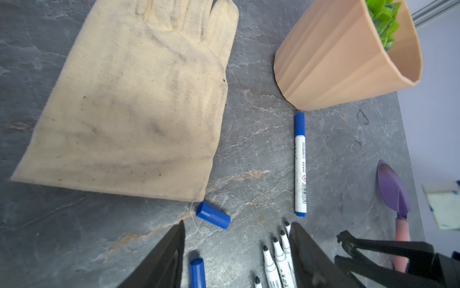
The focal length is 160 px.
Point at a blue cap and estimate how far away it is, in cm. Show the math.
Location: (208, 213)
Opposite edges: (197, 207), (229, 224)
Apparent size = sqrt((229 - 197)^2 + (224 - 207)^2) = 36 px
Actual size: about 3.6 cm
Depth = focal length * actual size / apparent size = 160 * 3.6 / 36 = 16.0 cm
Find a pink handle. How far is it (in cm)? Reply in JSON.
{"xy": [401, 235], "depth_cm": 30.8}
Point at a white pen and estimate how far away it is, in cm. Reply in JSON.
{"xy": [272, 275], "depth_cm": 17.7}
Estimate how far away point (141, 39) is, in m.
0.15
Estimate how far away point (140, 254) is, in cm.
13.6
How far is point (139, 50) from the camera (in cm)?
15.2
